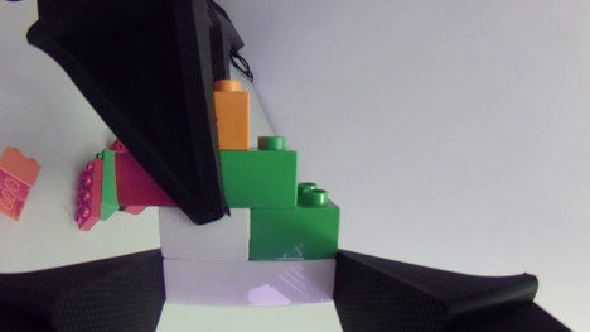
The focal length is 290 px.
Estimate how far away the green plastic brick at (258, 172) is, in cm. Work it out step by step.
Real span ≈ 2.1 cm
Opposite edges: (258, 150), (258, 207)
Apparent span = 207 − 150 = 57 px
Depth = focal length × real span ÷ apparent span = 290 × 2.1 ÷ 57 = 10.7 cm
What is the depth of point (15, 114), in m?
0.206
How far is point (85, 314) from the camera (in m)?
0.050
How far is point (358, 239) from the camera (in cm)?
62.1
